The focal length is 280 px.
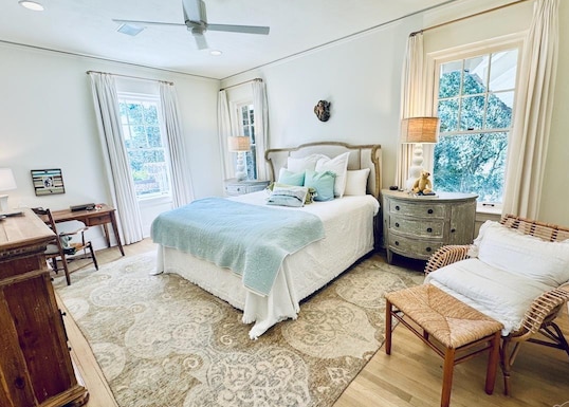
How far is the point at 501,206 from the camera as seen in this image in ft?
8.84

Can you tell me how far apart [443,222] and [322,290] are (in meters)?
1.35

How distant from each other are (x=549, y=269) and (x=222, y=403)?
201 cm

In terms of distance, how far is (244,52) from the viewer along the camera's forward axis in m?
4.09

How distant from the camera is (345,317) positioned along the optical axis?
2203 millimetres

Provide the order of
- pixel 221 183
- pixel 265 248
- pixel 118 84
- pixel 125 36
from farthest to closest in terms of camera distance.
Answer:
pixel 221 183
pixel 118 84
pixel 125 36
pixel 265 248

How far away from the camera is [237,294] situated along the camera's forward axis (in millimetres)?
2397

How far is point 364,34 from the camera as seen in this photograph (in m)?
3.44

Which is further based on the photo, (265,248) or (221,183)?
(221,183)

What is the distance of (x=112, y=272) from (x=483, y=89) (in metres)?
4.58

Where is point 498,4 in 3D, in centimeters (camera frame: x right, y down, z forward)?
(196, -181, 252)

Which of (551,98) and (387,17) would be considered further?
(387,17)

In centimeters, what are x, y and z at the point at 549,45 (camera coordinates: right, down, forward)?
(220, -130, 223)

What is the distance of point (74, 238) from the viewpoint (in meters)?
4.23

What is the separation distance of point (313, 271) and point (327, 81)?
2.71 meters

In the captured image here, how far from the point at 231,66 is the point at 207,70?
0.47m

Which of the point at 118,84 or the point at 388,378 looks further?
the point at 118,84

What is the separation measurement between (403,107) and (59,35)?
391 centimetres

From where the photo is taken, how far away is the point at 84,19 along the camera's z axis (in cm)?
303

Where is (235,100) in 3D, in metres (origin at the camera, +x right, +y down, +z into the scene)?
(-0.88, -1.88, 5.41)

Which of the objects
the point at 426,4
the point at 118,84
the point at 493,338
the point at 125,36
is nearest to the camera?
the point at 493,338

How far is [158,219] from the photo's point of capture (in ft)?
10.2

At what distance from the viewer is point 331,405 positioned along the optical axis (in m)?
1.44
